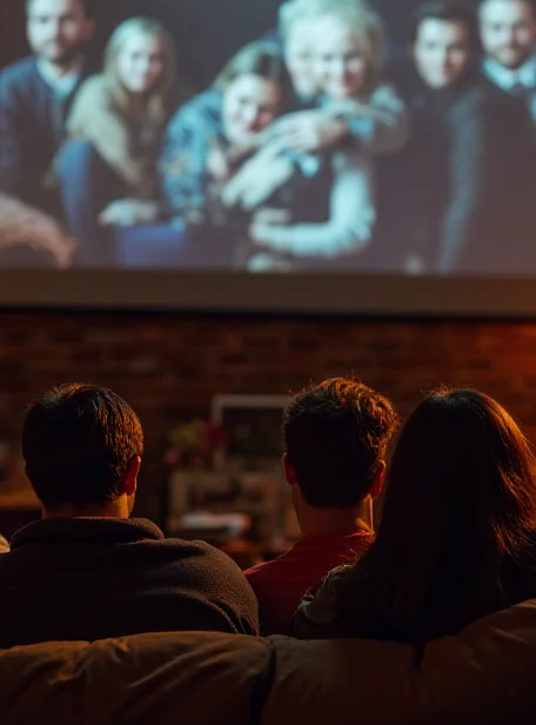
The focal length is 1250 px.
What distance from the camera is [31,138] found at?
4.90 metres

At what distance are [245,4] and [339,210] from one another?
0.89 metres

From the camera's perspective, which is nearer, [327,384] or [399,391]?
[327,384]

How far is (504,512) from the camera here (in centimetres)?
159

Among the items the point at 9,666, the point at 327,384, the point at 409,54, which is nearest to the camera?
the point at 9,666

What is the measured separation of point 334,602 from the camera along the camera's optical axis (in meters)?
1.56

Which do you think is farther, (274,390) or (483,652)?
(274,390)

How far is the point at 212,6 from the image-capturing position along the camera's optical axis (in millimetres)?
4856

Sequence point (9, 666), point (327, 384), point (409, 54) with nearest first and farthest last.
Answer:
point (9, 666)
point (327, 384)
point (409, 54)

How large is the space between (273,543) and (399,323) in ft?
3.36

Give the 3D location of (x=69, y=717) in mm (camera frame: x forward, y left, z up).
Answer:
(1388, 218, -390)

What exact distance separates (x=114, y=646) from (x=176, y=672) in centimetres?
9

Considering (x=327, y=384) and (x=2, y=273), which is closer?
(x=327, y=384)

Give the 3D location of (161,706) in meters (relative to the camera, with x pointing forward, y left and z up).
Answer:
(1.38, 0.12, -0.38)

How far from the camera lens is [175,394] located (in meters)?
4.96

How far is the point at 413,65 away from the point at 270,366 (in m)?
1.31

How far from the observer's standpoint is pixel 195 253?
16.2 feet

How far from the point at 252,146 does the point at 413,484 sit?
11.5ft

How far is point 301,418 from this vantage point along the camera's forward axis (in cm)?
191

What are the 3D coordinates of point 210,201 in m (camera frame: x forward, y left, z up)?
(4.92, 0.23, 0.63)

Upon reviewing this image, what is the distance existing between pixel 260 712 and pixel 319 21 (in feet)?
12.7

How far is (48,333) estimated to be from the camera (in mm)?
4962

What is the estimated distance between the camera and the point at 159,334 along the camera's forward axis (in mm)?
4932
